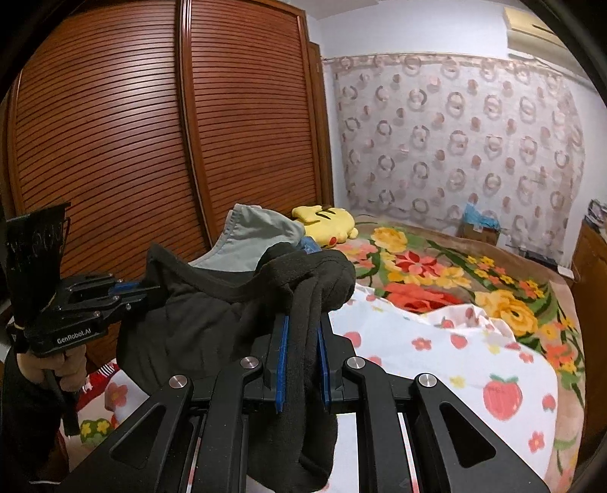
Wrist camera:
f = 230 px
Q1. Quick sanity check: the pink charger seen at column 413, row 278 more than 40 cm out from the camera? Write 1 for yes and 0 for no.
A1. pink charger not visible

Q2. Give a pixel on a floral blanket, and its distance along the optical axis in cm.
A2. column 455, row 266, 87.5 cm

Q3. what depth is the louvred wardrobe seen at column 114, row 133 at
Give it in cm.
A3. 43.0 cm

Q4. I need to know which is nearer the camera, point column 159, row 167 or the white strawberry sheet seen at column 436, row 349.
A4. the white strawberry sheet seen at column 436, row 349

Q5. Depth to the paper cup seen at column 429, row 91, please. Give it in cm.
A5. not in this picture

